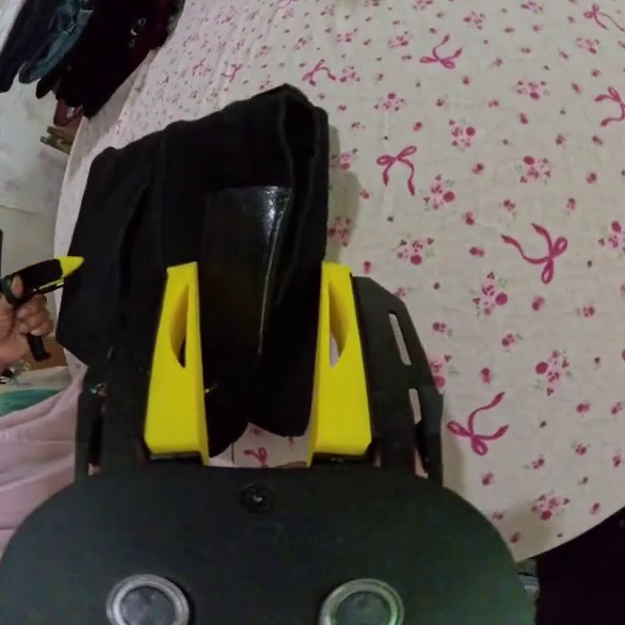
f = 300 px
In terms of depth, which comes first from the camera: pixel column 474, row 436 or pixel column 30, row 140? pixel column 474, row 436
